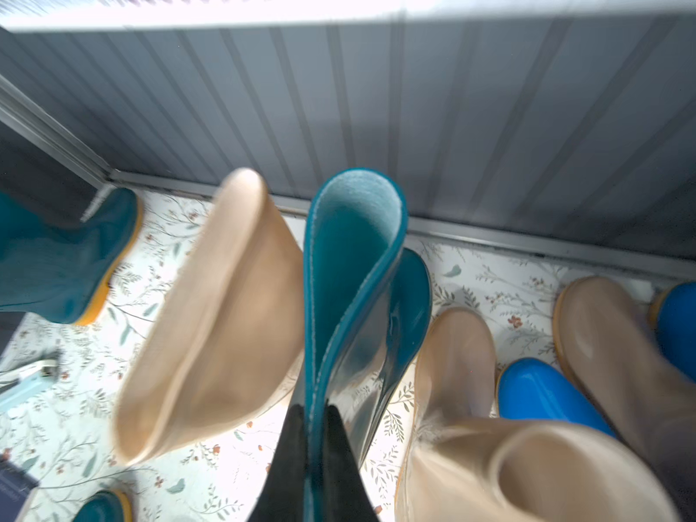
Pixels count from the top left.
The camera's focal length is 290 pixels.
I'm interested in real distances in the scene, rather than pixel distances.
Determine the distance from the spot at pixel x=556, y=500 to the spot at pixel x=435, y=316.
287 mm
i need the depth for the spot at pixel x=166, y=151
491 mm
Depth-wise, the spot at pixel x=556, y=500 or the spot at pixel x=229, y=60: which comes first?
the spot at pixel x=556, y=500
Camera-to-spot at pixel x=378, y=53 range?
264 mm
